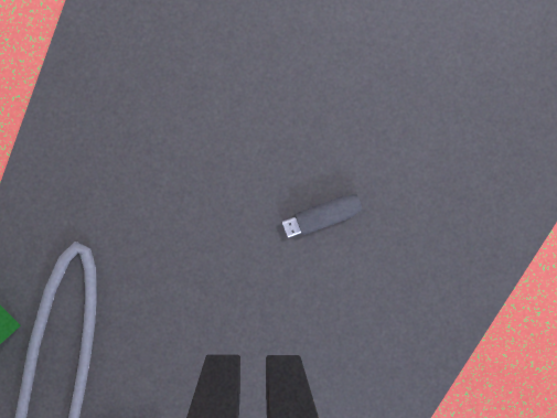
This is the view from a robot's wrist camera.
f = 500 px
Q1. Find the depth of the plug seen at x=322, y=215. Measure in meters.
A1. The camera is 0.227 m from the plug seen at x=322, y=215.

Q2. Tell me which of the spot at x=429, y=403 and the spot at x=210, y=15 sits nearer to the lens.
A2. The spot at x=210, y=15 is nearer.

Q3. The spot at x=354, y=223 is how far from the camera in meters?
A3. Roughly 0.236 m.

